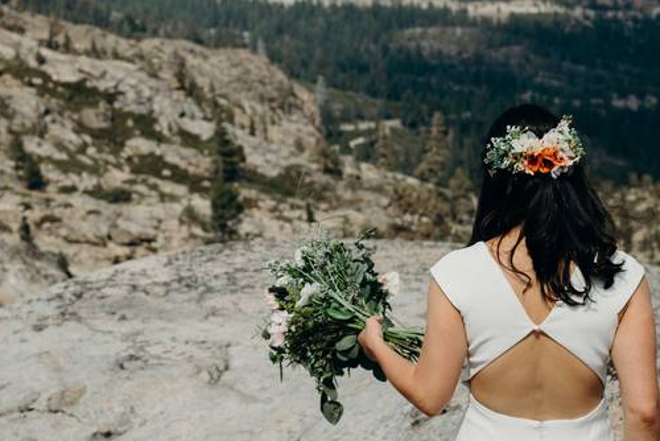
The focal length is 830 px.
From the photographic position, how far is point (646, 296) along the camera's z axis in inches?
216

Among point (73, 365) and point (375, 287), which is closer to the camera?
point (375, 287)

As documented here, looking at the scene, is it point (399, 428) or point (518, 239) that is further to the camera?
point (399, 428)

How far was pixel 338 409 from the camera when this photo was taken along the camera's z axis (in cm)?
720

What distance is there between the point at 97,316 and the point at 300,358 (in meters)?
10.4

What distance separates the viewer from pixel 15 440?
13038 mm

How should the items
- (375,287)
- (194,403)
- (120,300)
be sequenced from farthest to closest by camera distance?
1. (120,300)
2. (194,403)
3. (375,287)

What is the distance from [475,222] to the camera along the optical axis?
5992 millimetres

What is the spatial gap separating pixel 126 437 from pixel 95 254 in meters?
62.4

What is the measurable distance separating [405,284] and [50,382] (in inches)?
296

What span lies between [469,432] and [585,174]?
189 centimetres

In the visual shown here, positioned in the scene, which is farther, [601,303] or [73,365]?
[73,365]

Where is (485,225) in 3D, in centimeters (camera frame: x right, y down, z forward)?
(102, 2, 559)

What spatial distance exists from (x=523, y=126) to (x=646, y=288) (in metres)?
1.29

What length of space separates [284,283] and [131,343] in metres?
8.90

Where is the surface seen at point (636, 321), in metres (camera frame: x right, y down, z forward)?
(1.93, 0.63, 5.45)

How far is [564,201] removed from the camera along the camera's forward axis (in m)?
5.36

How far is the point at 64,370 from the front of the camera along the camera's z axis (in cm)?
1440

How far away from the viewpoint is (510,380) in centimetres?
552

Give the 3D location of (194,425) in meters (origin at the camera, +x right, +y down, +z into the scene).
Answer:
(-2.06, 3.09, 12.78)

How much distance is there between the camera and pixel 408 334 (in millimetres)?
7111

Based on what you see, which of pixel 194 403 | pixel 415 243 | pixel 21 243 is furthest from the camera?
pixel 21 243

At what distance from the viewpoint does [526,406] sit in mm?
5576
